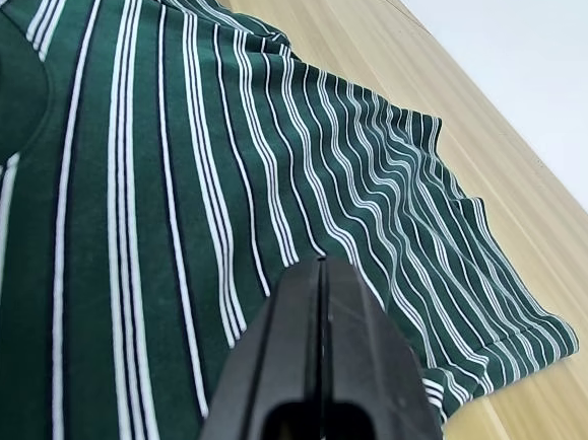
Operator: Distance between the point at [477, 67] and the point at [286, 325] please
(Unit: inches) Roughly is fine. Reply in plain English.
Robot: Best guess: 31 in.
Operator: Who's farther from the camera here, the point at [414, 229] or the point at [474, 401]? Reply in plain English.
Robot: It would be the point at [414, 229].
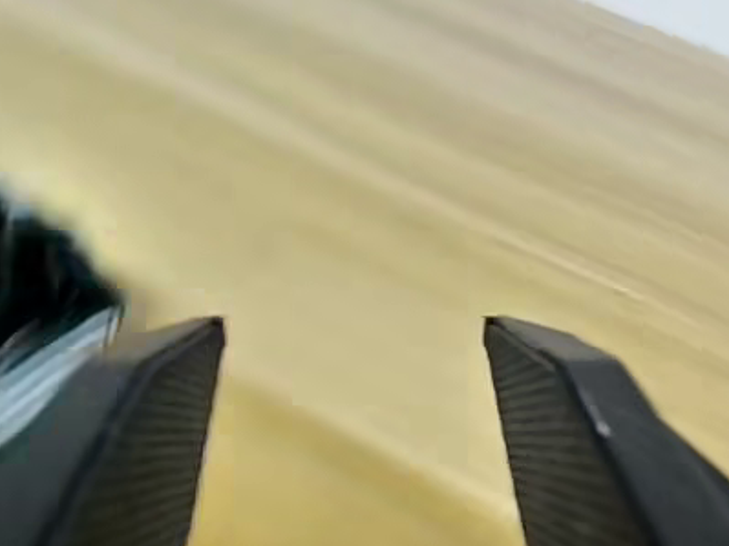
Operator: Distance between the point at [205, 400] and the point at [510, 344] please
(Unit: inches) Roughly is fine. Reply in plain English.
Robot: Best guess: 2 in.
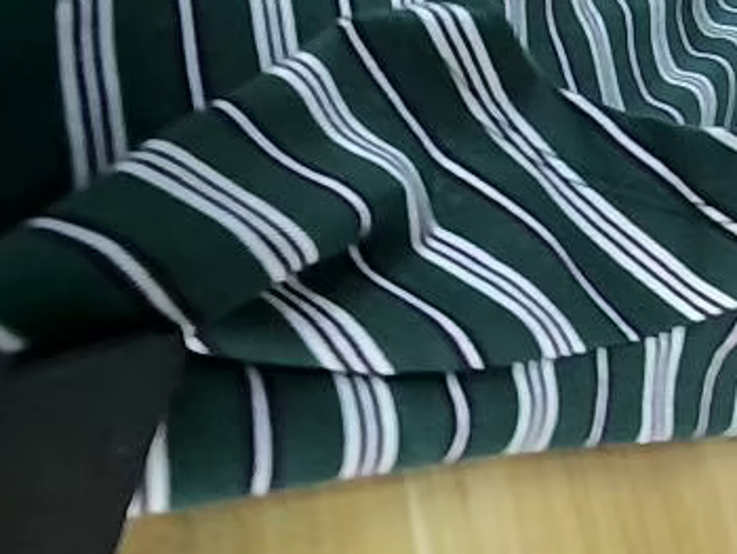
Operator: Distance between the point at [386, 129] and the point at [611, 453] please
(Unit: inches) Roughly is fine. Reply in plain English.
Robot: Best guess: 4 in.
